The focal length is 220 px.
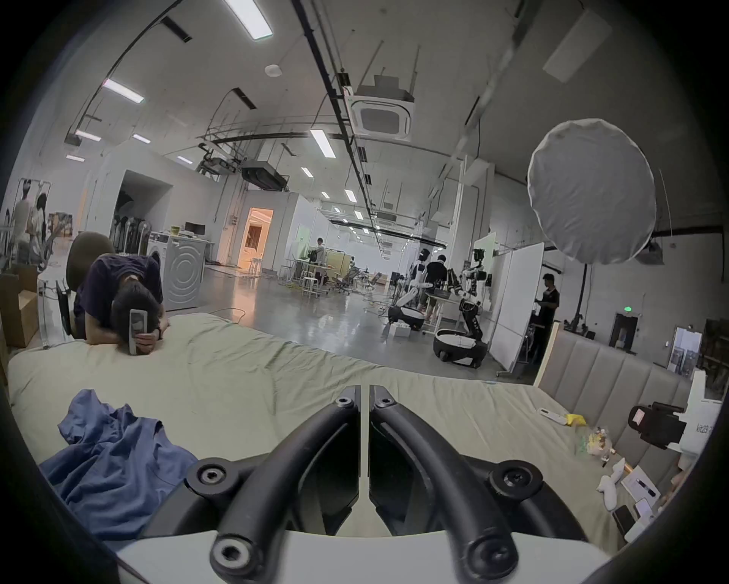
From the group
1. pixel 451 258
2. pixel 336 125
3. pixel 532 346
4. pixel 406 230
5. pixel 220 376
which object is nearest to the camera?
pixel 220 376

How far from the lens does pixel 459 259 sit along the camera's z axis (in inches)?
217.67

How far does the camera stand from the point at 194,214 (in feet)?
17.41

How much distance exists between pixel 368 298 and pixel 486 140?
5446 mm

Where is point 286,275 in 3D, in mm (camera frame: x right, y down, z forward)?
(-2546, -570, 6713)

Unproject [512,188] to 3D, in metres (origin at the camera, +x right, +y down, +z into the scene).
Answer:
(4.875, -3.457, 5.497)

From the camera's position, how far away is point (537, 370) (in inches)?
108.60

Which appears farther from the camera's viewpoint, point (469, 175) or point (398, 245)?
point (398, 245)

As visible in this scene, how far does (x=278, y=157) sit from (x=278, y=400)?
25.689 feet

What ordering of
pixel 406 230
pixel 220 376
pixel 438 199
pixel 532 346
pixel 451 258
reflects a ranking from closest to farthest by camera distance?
pixel 220 376 < pixel 532 346 < pixel 451 258 < pixel 438 199 < pixel 406 230

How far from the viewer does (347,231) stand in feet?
24.00

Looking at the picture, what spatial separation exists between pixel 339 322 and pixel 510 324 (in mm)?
2681

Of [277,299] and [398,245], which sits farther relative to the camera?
[398,245]

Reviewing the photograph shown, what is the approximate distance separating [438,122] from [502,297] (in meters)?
4.33

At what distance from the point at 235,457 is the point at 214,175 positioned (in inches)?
339.37

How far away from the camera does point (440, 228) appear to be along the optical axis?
7.07 meters

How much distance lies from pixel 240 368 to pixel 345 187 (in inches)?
308.12

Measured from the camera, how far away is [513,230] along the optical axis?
5.91 meters

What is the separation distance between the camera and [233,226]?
6.43 metres

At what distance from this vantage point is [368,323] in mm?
3874

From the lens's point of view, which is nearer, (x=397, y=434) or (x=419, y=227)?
(x=397, y=434)

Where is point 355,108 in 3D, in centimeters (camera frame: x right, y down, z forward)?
(-14.2, -277.2, 249.0)

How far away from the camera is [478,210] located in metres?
5.44
